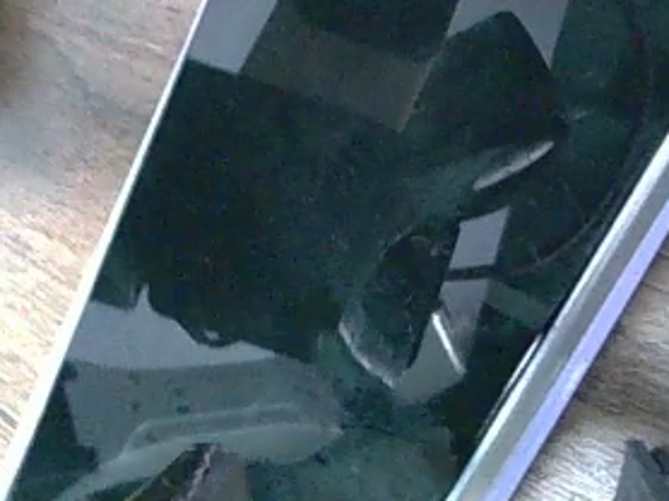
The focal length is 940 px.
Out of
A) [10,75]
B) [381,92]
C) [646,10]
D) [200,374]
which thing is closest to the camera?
[646,10]

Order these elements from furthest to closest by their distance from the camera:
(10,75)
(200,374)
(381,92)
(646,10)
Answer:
1. (10,75)
2. (200,374)
3. (381,92)
4. (646,10)

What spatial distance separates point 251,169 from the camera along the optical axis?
0.129 metres

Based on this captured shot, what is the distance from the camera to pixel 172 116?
0.453 ft

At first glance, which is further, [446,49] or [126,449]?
[126,449]

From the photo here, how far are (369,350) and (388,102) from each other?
3.1cm

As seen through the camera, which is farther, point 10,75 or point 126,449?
point 10,75

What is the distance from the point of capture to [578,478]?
0.121 meters

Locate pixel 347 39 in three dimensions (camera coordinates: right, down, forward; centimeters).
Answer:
(0.2, -2.7, 11.8)

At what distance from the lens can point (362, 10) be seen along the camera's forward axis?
116 mm

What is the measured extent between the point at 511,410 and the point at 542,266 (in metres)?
0.018

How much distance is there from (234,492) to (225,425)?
0.034 meters

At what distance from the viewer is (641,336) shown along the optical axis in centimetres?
11.5

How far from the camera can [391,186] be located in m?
0.115

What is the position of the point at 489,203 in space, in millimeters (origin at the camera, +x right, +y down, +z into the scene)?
(18, -5, 107)

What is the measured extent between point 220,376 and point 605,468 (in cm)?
5.4

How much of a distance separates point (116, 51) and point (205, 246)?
0.174 ft

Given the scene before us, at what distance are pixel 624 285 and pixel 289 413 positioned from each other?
49 mm

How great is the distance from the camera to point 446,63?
10.9 cm

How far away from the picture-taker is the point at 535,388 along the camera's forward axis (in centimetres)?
10.8

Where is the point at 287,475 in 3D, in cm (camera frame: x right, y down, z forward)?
(-0.6, 3.0, 12.9)

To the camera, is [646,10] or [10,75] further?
[10,75]

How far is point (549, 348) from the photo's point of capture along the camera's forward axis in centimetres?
10.6
